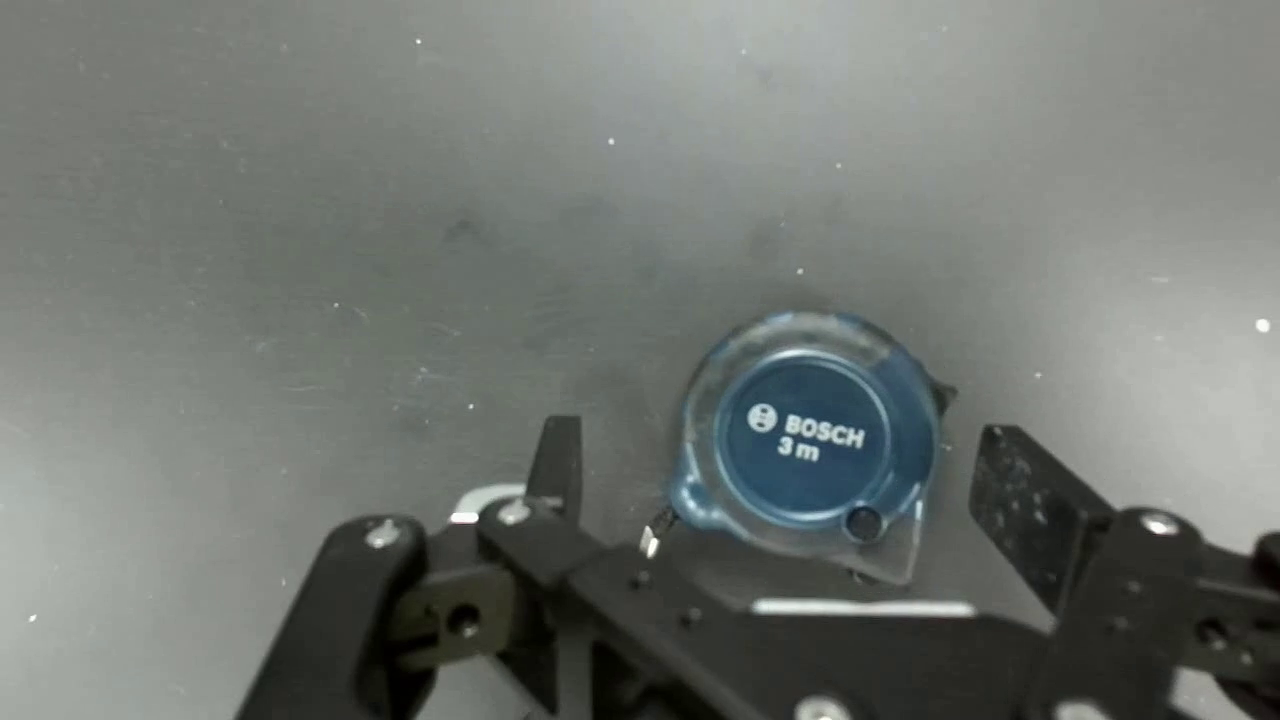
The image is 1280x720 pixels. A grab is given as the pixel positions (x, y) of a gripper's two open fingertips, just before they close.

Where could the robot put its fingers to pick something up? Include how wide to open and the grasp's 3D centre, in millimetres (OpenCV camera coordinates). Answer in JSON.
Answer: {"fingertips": [[642, 448], [967, 416]], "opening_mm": 86, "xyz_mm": [41, 18, 196]}

